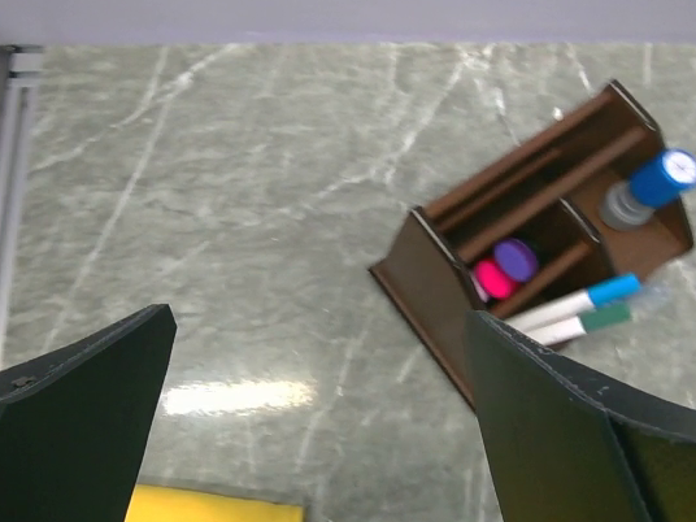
Q1. lateral offset of the blue-capped cylinder located at <664, 178> from the end effector's fingertips. Measure in centimetres. Answer in JSON. Positive means right.
A1. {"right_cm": 20.7}

Q2. remaining end effector advance to the blue-capped cylinder located at <664, 178> (centimetres)? Answer in JSON.
A2. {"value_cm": 15.9}

